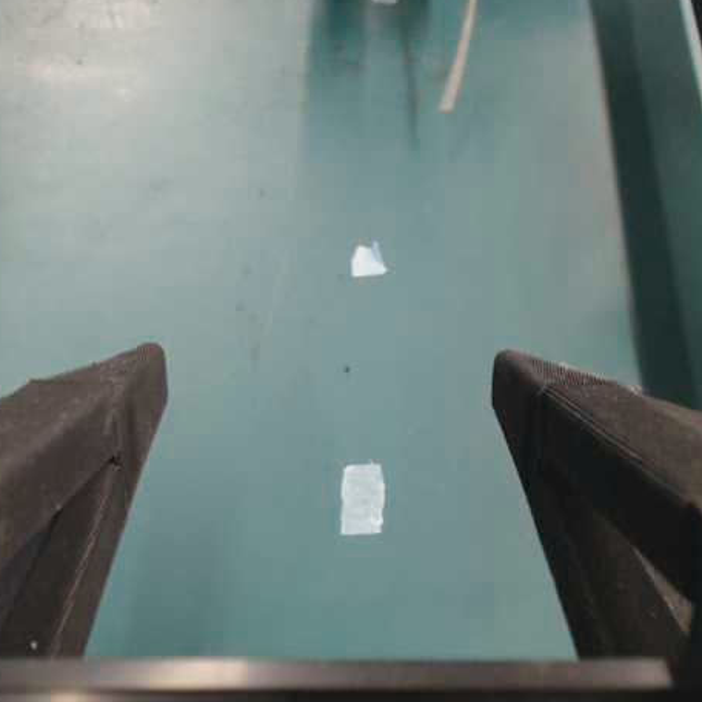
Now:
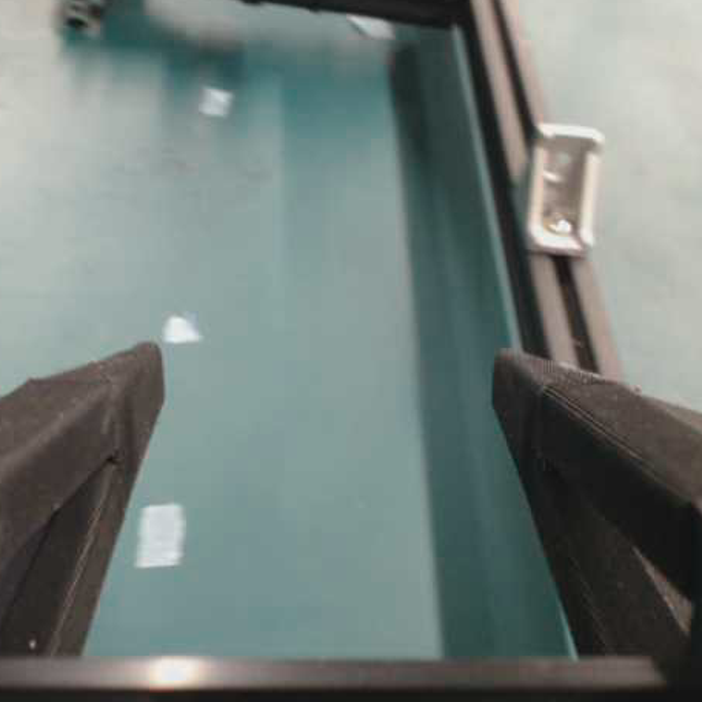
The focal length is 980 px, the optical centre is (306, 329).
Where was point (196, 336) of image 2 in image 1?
[382, 269]
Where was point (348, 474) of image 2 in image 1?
hidden
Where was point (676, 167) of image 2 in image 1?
out of view
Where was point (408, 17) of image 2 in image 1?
out of view
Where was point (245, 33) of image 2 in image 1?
out of view
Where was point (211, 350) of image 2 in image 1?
[396, 287]
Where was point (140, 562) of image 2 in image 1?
[335, 532]
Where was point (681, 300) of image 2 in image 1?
out of view
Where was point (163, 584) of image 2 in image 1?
[361, 557]
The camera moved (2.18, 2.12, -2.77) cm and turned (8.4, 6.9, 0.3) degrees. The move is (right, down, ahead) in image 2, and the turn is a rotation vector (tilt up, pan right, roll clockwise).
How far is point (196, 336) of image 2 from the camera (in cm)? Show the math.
Match in image 1: (382, 269)
Lens distortion: small
Without the rotation = (382, 269) rotated by (-8.4, -6.9, -0.3) degrees = (264, 413)
Shift in y = 413 − 336 = 77 px
Pixels from centre = 413 − 329 = 84 px
Depth = (focal length × move down − pixels from centre × move ahead) / shift = (980 × 2.12 − 84 × (-2.77)) / 77 = (2077.6 − (-232.68)) / 77 = 2310.28 / 77 = 30.0 cm
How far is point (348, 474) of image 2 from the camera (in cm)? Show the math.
Match in image 1: hidden, so can't triangulate
Estimated depth ≈ 27.2 cm
